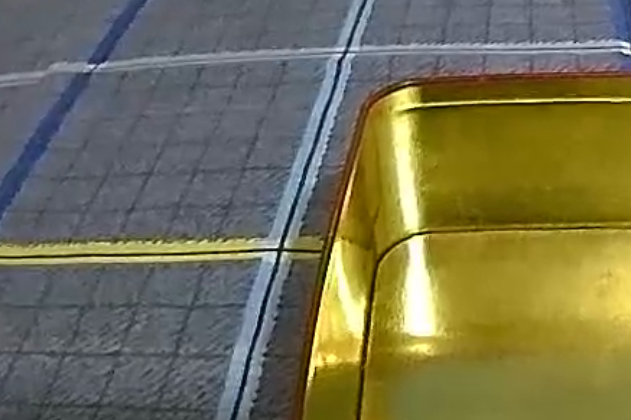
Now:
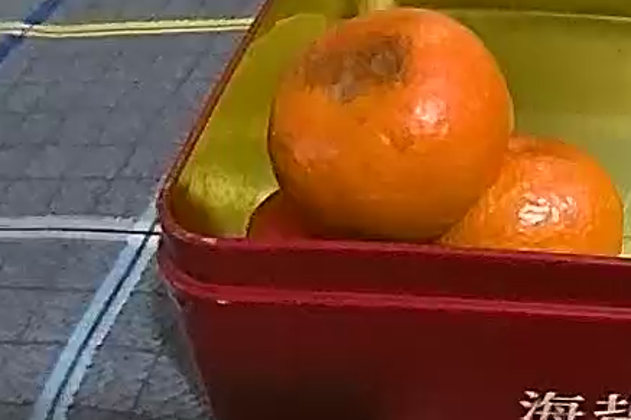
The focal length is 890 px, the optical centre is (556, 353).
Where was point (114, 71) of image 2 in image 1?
[86, 334]
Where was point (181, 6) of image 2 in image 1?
[150, 218]
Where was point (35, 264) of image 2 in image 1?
out of view
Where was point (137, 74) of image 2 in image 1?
[115, 340]
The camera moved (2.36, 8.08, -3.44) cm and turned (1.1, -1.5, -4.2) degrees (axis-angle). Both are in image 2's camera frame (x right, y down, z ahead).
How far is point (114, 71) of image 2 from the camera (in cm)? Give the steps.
Match in image 1: (86, 334)
Lens distortion: too large to triangulate
Depth ≈ 25.1 cm
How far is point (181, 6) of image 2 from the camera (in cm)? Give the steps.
Match in image 1: (150, 218)
Lens distortion: too large to triangulate
Depth ≈ 28.3 cm
